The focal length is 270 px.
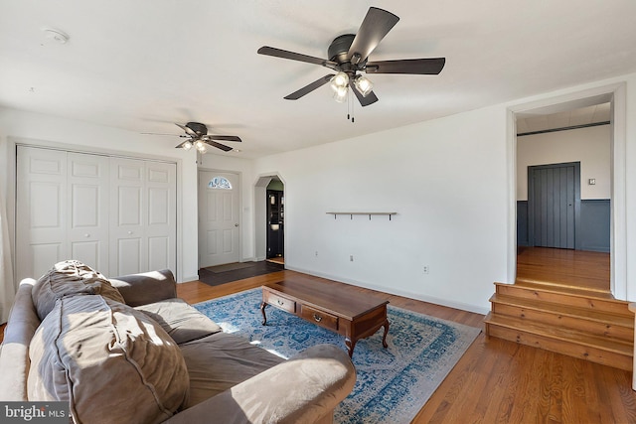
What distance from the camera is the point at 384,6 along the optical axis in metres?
1.76

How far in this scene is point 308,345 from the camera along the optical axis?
8.75ft

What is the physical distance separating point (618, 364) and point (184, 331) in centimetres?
358

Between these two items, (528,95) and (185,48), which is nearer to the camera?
(185,48)

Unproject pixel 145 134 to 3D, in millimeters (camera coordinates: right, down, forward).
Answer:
(-2883, -1296, 4555)

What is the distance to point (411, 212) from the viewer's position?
13.6ft

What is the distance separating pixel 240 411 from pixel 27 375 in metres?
0.77

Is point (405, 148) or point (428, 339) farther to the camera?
point (405, 148)

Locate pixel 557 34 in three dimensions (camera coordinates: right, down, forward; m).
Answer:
(1.78, -1.32, 2.03)

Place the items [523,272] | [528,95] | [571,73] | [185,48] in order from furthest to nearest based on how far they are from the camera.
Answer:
1. [523,272]
2. [528,95]
3. [571,73]
4. [185,48]

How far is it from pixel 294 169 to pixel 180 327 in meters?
4.36

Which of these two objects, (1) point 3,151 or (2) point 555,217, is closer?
(1) point 3,151

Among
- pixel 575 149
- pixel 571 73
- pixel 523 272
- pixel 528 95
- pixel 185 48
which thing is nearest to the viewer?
pixel 185 48

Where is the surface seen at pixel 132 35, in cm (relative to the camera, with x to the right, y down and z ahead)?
(-138, -132, 204)

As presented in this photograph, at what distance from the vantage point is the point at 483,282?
3.49m

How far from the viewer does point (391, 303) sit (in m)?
3.91

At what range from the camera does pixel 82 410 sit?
2.52ft

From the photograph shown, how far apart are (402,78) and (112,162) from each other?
446 centimetres

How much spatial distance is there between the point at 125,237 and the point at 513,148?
576 centimetres

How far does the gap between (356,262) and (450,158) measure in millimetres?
2299

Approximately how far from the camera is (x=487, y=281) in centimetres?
346

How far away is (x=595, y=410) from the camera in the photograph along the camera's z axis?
1838 millimetres

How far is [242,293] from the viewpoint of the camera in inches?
169
